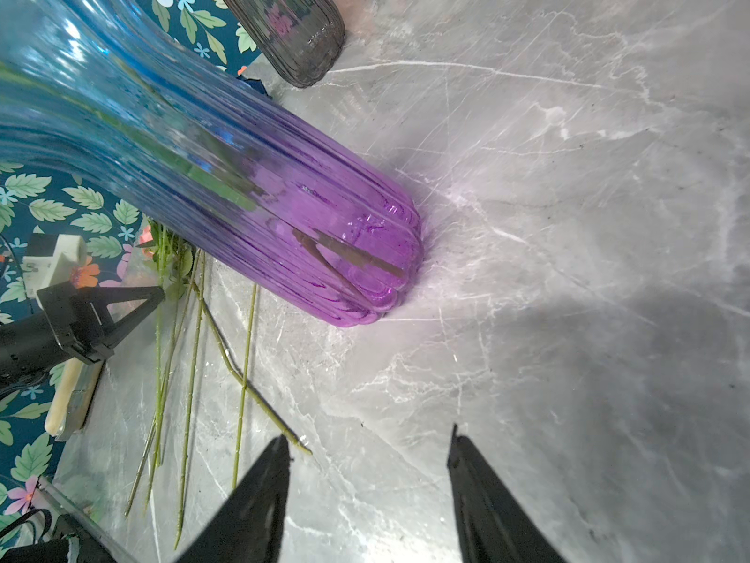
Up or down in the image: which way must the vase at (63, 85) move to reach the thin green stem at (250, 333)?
down
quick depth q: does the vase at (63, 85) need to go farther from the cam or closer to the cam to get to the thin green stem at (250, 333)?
farther
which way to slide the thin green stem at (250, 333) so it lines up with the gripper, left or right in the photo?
right
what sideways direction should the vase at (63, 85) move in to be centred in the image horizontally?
right
